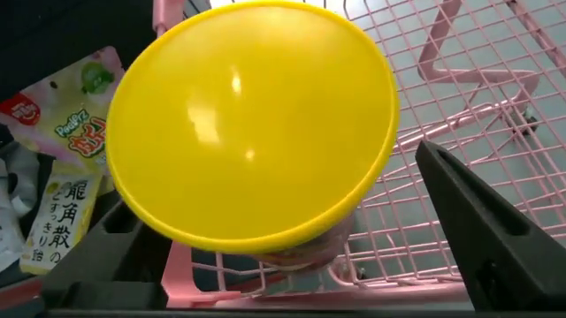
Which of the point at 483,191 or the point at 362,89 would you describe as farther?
the point at 483,191

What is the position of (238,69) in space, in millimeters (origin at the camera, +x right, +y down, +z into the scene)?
(-10, -21, 69)

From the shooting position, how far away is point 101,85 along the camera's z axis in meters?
0.31

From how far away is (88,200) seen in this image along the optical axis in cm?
45.9

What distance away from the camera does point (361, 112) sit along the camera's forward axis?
0.06 metres

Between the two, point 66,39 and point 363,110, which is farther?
point 66,39

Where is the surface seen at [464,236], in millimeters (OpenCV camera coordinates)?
(56, 24, 88)

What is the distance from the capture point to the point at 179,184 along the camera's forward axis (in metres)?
0.06

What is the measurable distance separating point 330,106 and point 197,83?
32 mm

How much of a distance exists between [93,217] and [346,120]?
0.53 meters

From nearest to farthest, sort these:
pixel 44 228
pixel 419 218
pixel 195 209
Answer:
1. pixel 195 209
2. pixel 44 228
3. pixel 419 218

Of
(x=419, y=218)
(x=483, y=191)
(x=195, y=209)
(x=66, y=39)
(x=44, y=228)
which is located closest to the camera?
(x=195, y=209)

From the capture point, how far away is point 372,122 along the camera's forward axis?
63 mm

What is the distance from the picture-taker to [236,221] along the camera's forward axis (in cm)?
6.1

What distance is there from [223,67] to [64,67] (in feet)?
1.09

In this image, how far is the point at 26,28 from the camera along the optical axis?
0.27 m

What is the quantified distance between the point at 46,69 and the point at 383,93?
1.221ft

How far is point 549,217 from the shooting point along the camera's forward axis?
68.2 centimetres

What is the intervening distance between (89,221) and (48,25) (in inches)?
11.90

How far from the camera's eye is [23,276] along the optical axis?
1.554ft

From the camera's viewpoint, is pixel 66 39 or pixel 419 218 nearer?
pixel 66 39

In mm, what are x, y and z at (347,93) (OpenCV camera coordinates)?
(15, -15, 66)
